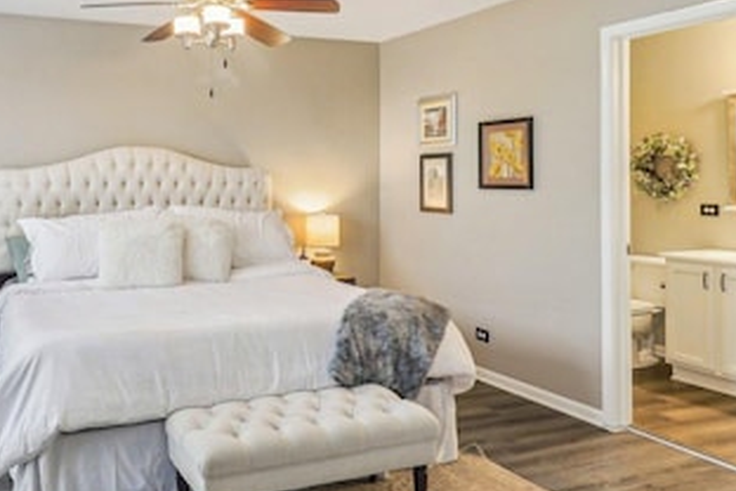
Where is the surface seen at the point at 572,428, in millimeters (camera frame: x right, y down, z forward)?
(1117, 1025, 4325)

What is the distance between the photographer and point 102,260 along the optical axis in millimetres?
3979

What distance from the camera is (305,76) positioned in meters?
5.67

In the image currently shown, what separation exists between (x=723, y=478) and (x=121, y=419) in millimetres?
2838

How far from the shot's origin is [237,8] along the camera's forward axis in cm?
358

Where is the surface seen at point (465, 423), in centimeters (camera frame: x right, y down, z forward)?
(53, 103, 432)

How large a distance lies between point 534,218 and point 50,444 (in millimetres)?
3224

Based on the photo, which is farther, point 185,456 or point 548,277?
point 548,277

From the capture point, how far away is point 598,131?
424cm

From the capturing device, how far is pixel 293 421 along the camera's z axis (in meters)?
2.79

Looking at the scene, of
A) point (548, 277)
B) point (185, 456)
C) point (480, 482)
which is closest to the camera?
point (185, 456)

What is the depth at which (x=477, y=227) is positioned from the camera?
516 centimetres

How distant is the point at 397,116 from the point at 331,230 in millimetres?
1124

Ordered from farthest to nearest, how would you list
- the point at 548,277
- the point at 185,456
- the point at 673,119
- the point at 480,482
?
the point at 673,119 > the point at 548,277 > the point at 480,482 > the point at 185,456

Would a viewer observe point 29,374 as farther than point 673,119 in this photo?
No

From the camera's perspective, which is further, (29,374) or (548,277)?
(548,277)

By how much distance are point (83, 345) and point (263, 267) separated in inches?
76.8

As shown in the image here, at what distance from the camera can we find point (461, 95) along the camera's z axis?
17.1 feet

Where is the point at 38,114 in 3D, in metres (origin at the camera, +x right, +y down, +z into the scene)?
(-2.36, -0.94, 4.63)

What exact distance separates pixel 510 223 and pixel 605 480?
1805mm

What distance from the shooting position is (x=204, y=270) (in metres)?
4.25

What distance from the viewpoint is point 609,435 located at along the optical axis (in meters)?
4.24

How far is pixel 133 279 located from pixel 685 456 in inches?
121
